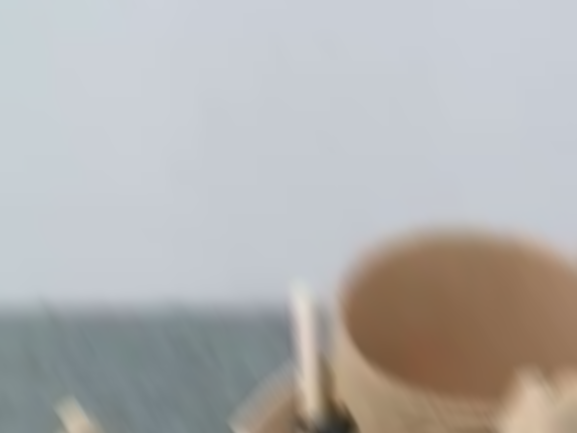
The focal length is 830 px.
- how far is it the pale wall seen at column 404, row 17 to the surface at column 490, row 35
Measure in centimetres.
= 4.8
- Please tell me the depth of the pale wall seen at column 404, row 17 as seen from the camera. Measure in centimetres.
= 44.0
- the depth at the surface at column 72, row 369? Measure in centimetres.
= 46.0
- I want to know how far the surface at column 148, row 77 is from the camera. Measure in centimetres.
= 46.2
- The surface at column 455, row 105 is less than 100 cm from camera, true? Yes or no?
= Yes.
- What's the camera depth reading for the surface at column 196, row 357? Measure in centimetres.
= 46.9
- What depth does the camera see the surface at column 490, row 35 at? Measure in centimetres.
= 44.4
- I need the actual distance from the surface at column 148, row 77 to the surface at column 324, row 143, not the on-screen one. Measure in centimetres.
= 10.1
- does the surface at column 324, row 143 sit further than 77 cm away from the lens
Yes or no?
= No.
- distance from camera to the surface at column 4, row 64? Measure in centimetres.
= 45.9
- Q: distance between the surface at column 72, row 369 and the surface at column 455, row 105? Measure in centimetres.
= 25.6
